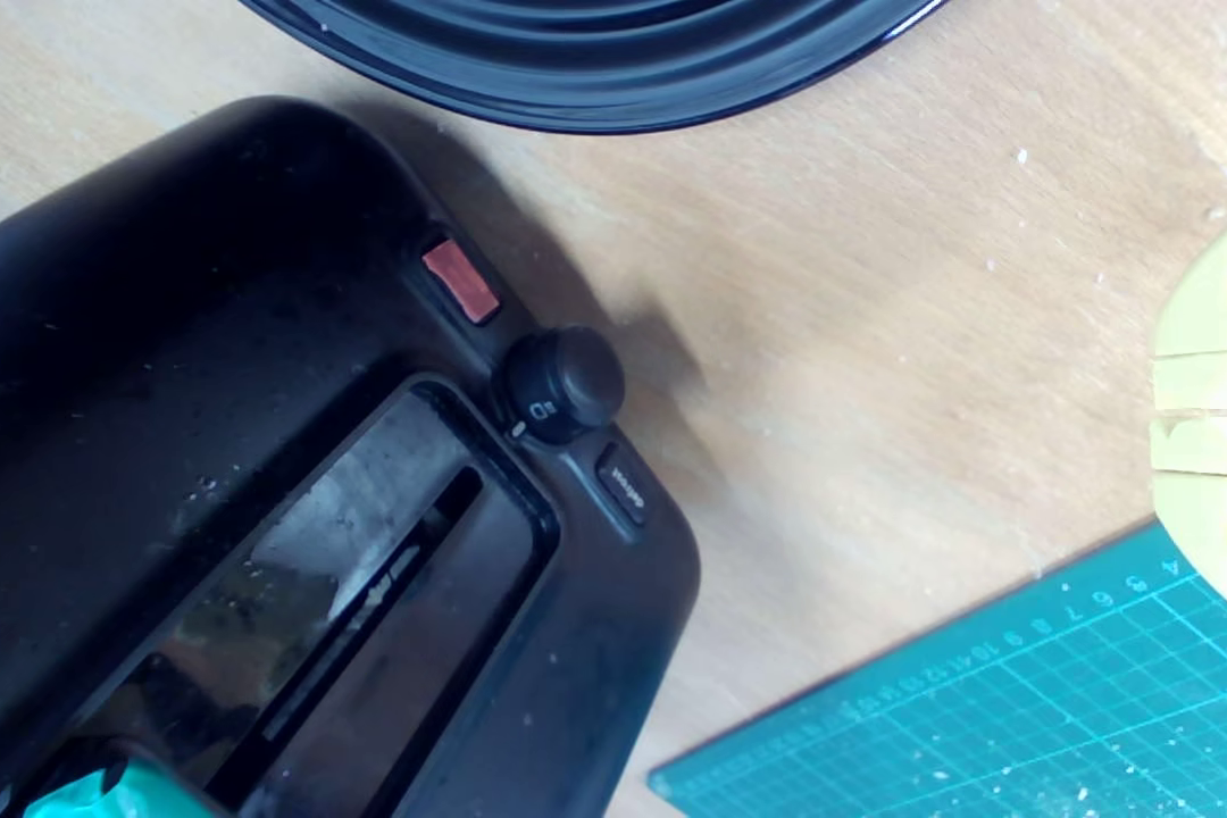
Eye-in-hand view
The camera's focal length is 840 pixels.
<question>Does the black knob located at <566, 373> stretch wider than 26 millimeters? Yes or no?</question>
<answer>Yes</answer>
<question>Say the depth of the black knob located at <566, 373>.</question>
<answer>About 26.3 centimeters from the camera.</answer>
